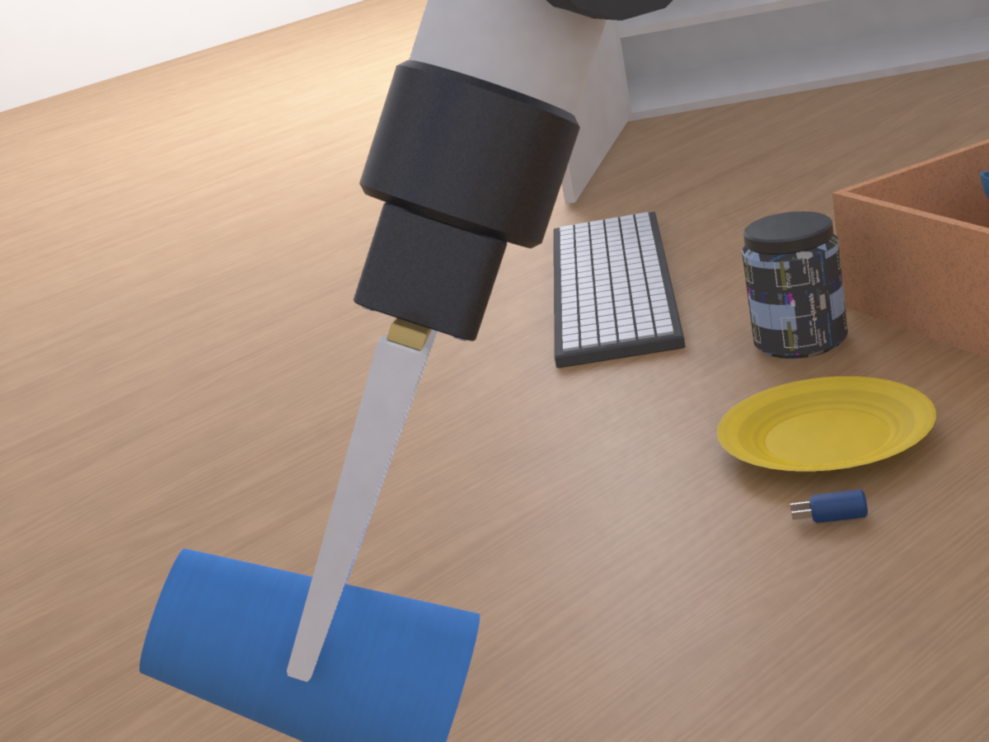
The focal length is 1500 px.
In this photo, of the cup at 357,673 and the jar at 794,284, the one closer to the camera is the cup.
Seen from the camera, of the plate at 826,423 and the spot at 201,21 the further one is the spot at 201,21.
Judging by eye, the spot at 583,274 is 1.7 meters from the camera.
In camera coordinates, the spot at 983,301 has a depth of 1.3 meters.
